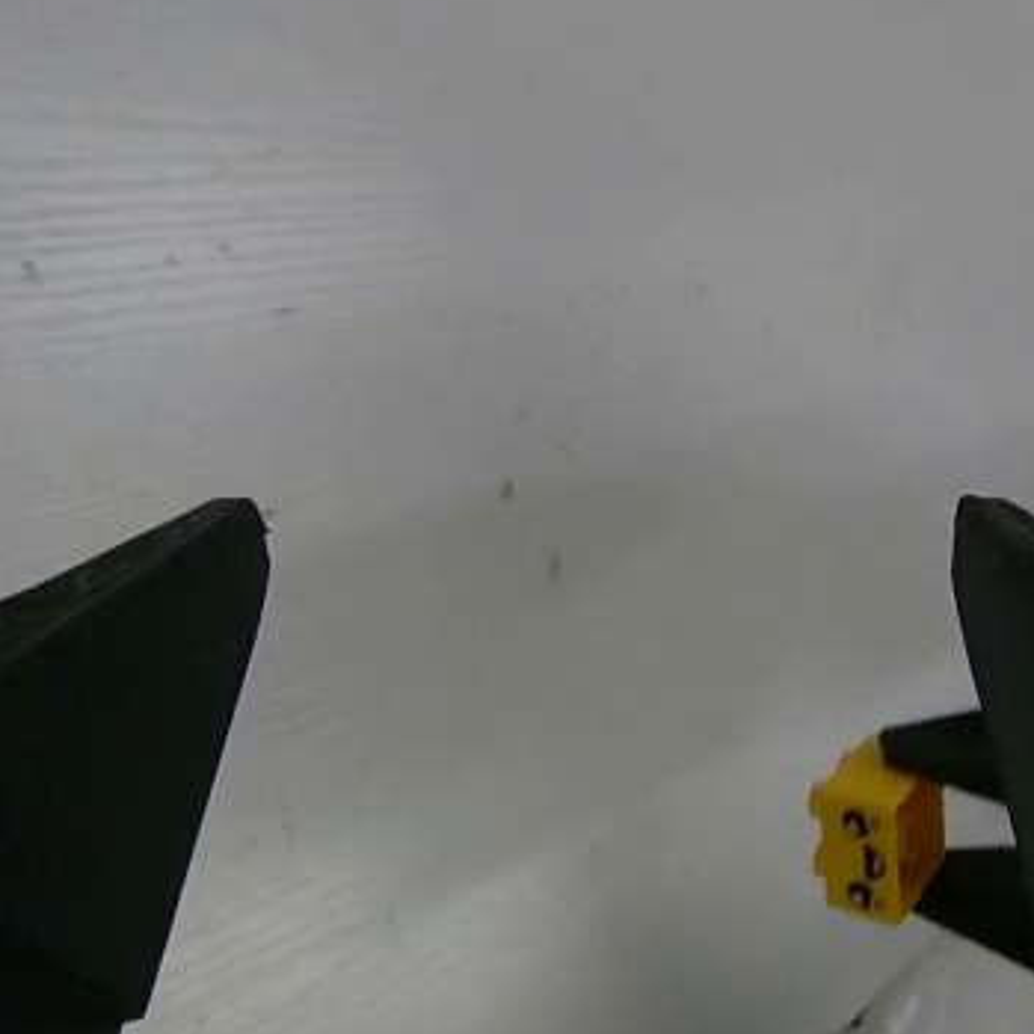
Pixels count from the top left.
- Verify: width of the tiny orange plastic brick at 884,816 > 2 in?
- No.
